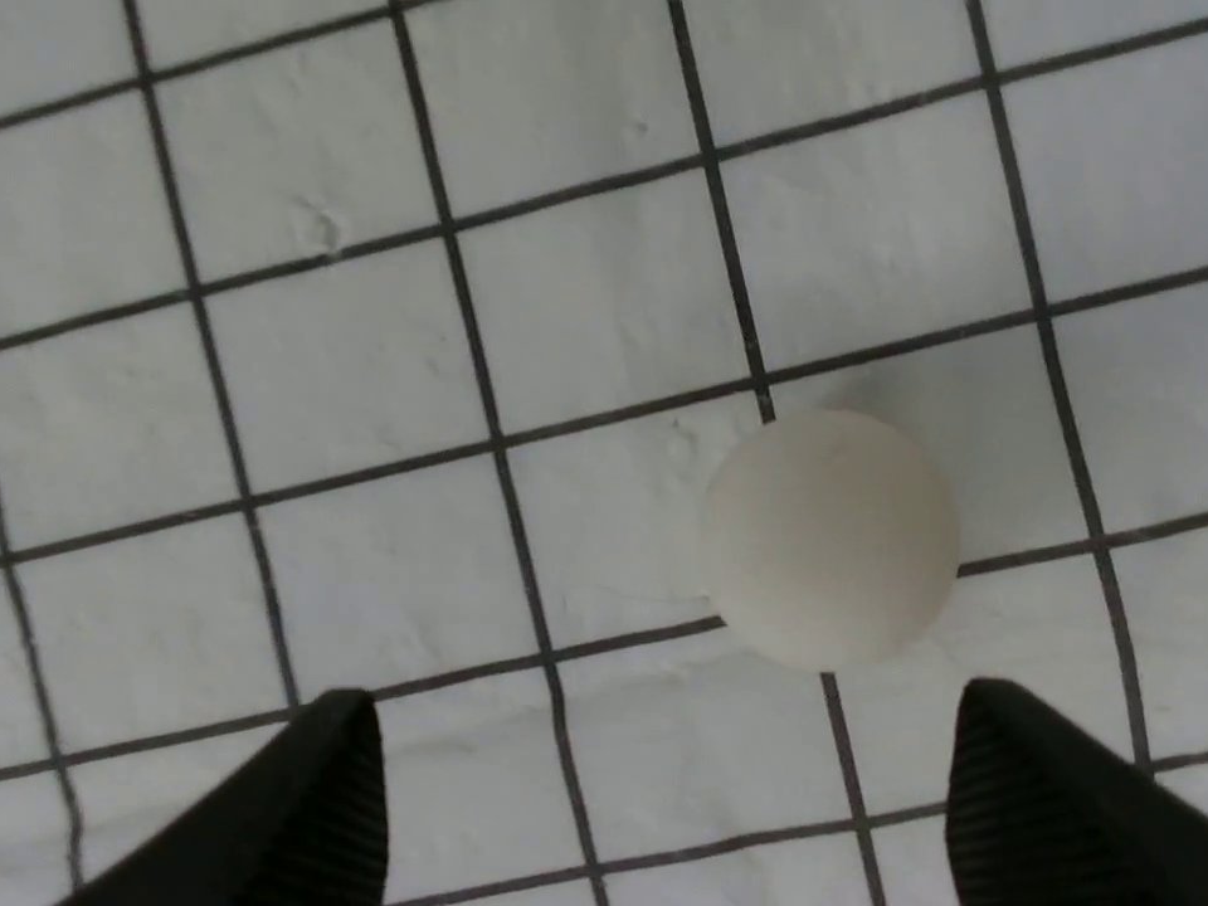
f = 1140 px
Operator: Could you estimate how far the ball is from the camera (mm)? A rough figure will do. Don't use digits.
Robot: One hundred ninety-eight millimetres
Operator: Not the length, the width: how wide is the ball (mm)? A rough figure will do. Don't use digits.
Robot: Forty-five millimetres
